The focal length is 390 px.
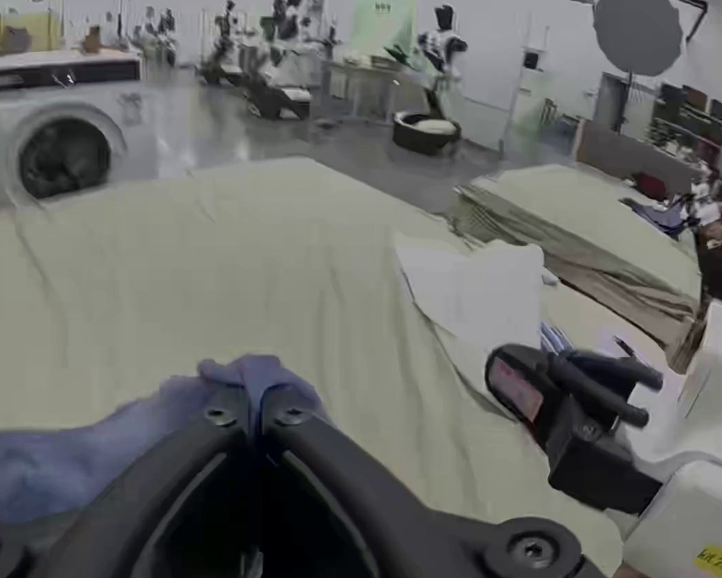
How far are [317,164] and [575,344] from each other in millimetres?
850

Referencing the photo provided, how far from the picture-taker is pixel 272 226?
0.758m

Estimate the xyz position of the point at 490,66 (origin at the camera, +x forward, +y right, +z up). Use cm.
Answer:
(402.9, 165.3, 243.7)

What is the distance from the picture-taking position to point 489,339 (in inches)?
23.12

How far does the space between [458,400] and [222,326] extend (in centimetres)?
32.3

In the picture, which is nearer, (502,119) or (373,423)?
(373,423)

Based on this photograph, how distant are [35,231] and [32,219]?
59 millimetres

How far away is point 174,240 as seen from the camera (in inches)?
24.93

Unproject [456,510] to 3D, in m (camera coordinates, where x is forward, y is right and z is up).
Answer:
(0.382, 0.113, -0.233)

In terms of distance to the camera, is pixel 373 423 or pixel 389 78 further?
pixel 389 78

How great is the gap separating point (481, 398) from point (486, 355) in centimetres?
6.5

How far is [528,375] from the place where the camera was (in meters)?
0.215

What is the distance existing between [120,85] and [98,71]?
100 millimetres

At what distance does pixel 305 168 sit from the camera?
3.578 ft

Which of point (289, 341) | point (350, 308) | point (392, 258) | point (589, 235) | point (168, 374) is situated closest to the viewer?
point (168, 374)

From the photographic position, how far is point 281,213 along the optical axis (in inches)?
32.11

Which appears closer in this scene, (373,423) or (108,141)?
(373,423)

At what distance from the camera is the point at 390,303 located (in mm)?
641

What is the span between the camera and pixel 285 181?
973 millimetres

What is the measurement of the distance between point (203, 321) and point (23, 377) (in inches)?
9.71

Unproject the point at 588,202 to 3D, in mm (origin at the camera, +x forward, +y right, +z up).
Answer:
(1912, 1243, 390)

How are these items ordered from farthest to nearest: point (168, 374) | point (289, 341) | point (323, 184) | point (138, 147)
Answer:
point (138, 147)
point (323, 184)
point (289, 341)
point (168, 374)

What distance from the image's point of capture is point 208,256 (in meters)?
0.624
